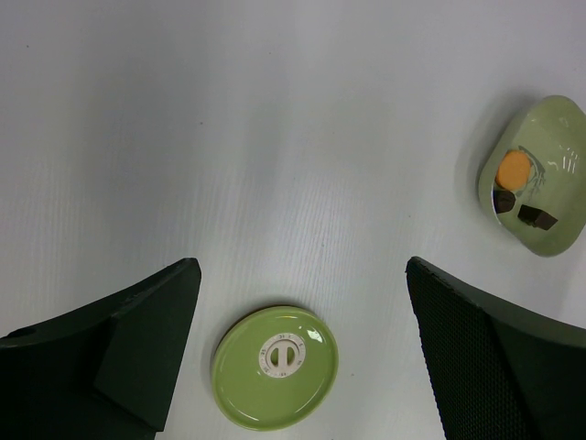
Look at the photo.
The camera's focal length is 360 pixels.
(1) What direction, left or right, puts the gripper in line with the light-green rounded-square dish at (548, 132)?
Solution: right
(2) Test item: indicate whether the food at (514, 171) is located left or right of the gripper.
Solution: right
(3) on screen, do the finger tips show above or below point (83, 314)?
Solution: above
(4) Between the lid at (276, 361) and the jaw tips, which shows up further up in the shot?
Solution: the jaw tips
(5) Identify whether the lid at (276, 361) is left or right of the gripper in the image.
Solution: left
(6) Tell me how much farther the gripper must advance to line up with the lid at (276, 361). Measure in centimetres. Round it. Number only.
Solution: 3
